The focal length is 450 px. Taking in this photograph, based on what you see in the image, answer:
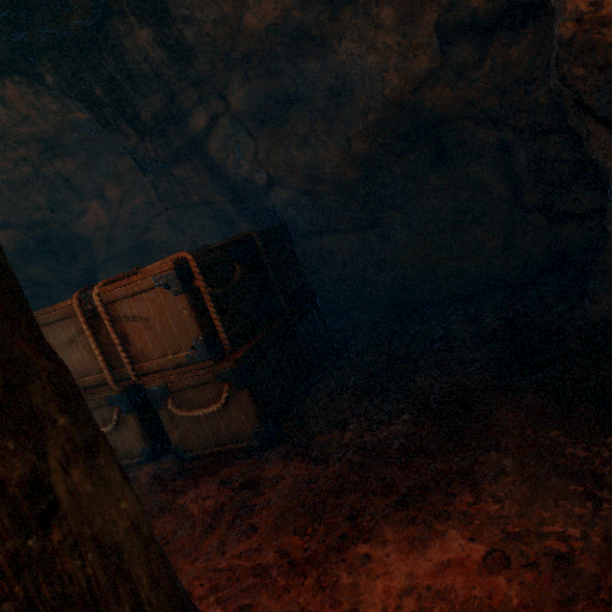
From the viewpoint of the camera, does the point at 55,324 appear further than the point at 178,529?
Yes

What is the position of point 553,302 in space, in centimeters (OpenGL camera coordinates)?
(245, 5, -424)

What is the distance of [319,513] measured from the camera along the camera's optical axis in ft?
9.22

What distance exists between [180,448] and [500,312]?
3.36m

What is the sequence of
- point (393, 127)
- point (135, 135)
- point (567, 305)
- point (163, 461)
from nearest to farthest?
point (567, 305)
point (163, 461)
point (393, 127)
point (135, 135)

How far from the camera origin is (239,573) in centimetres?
261

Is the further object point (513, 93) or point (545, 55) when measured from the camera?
point (513, 93)

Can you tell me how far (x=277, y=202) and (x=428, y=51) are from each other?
369cm

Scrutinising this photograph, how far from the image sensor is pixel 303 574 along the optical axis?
242 cm

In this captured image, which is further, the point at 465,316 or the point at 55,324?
the point at 465,316

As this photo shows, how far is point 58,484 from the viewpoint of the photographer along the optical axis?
75 centimetres

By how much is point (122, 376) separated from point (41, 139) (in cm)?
534

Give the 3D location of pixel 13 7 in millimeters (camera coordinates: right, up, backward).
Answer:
(-3405, 3516, -5308)

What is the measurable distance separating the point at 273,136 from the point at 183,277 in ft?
13.3

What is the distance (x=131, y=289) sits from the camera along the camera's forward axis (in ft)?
12.7

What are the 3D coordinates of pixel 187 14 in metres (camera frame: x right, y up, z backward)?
(-1.58, 3.94, -5.90)

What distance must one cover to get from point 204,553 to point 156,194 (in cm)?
675

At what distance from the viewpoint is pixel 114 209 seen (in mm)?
8517

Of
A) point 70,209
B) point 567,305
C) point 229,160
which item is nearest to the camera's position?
point 567,305

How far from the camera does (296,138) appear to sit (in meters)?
6.61

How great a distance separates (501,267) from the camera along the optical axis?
17.5ft

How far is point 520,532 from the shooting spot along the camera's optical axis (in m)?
2.05

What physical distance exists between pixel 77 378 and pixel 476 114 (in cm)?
525
